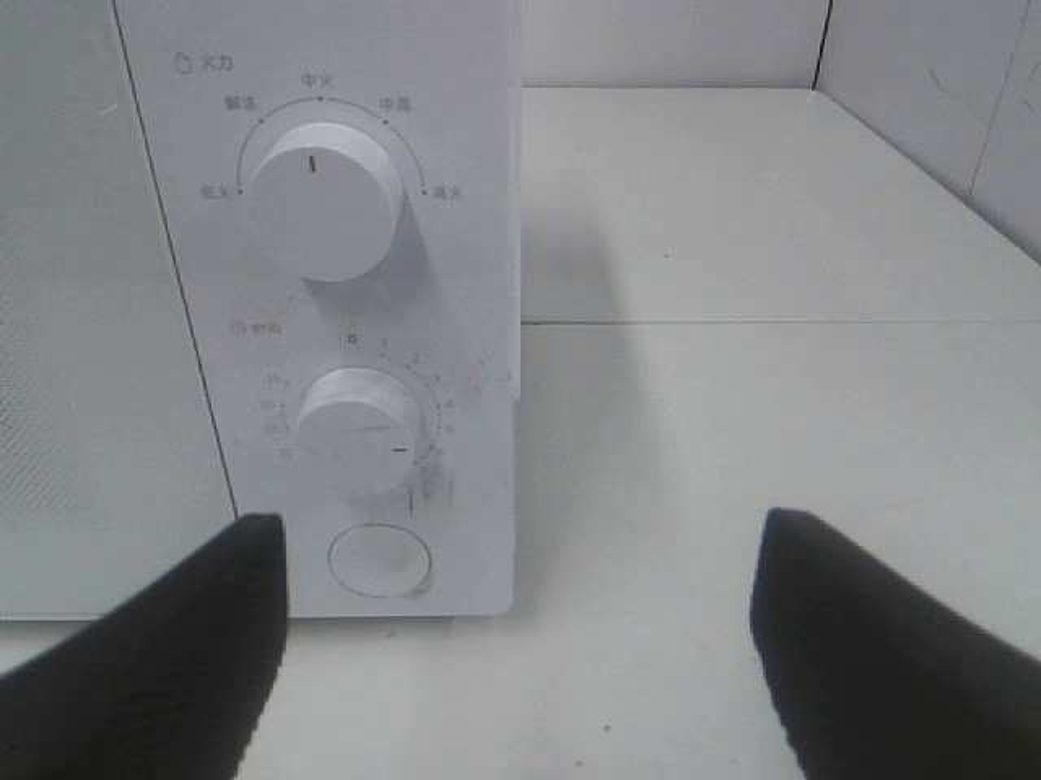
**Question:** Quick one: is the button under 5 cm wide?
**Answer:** Yes

